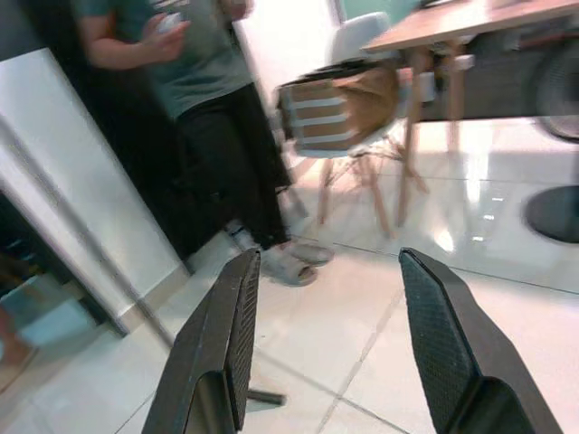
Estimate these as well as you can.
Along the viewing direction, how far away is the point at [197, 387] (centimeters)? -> 6.7 cm
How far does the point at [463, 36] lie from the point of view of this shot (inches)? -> 39.8 in
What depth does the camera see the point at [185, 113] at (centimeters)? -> 115.8 cm
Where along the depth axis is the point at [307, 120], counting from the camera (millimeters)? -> 1305 mm
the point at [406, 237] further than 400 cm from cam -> no
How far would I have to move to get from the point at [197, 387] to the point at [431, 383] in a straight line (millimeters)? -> 54 mm
